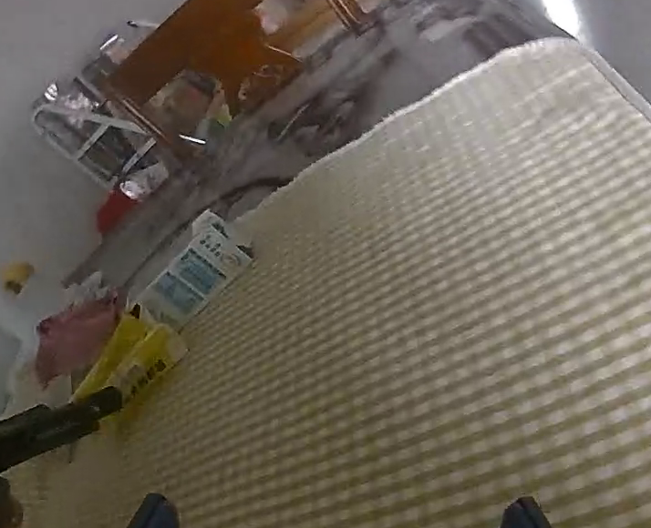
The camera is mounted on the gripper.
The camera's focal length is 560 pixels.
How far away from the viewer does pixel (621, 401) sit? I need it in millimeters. I'd say 187mm.
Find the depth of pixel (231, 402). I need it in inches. I'd estimate 14.2in.
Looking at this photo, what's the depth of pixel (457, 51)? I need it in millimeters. I'd say 481mm.
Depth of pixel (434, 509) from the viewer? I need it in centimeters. It's roughly 21.2cm from the lens.
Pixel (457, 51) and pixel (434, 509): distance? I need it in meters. 0.410m
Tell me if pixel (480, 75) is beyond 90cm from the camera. No.
